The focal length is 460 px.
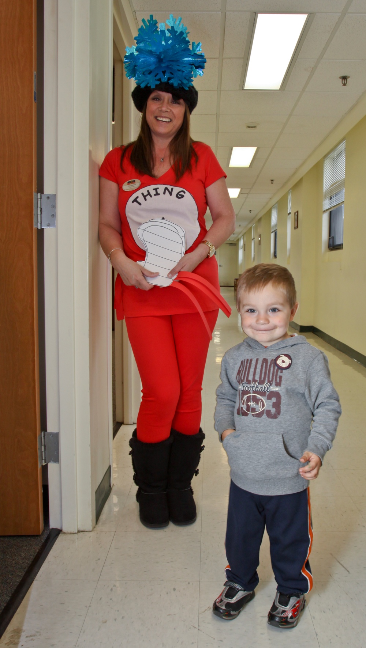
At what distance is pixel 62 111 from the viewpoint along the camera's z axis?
4.52 feet

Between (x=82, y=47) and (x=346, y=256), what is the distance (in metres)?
4.65

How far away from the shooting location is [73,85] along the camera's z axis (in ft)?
4.53

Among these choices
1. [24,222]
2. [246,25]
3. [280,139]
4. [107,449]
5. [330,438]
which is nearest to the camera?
[330,438]

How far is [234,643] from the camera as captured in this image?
3.45ft

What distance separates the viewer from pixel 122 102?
7.95 ft

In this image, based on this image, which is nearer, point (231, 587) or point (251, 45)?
point (231, 587)

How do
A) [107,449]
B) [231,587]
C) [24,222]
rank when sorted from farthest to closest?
[107,449], [24,222], [231,587]

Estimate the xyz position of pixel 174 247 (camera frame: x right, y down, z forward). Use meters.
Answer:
(-0.03, -0.23, 1.40)

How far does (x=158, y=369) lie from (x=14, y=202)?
67cm

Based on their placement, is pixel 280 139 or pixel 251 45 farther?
pixel 280 139

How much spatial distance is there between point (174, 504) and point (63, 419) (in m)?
0.49

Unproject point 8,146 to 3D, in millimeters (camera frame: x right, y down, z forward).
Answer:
(-518, -529, 1353)

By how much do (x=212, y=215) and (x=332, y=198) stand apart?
5257mm

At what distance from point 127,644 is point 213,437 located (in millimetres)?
1488

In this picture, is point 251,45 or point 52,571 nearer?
point 52,571

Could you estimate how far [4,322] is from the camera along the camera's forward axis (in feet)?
4.59

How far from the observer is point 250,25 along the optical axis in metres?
3.14

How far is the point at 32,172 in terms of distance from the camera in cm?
136

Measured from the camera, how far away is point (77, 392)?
4.82 ft

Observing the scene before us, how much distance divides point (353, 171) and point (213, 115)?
1.69 m

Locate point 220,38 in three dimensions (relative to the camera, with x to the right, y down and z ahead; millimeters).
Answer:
(275, -2082, 3311)

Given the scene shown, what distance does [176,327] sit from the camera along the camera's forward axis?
1.50 metres
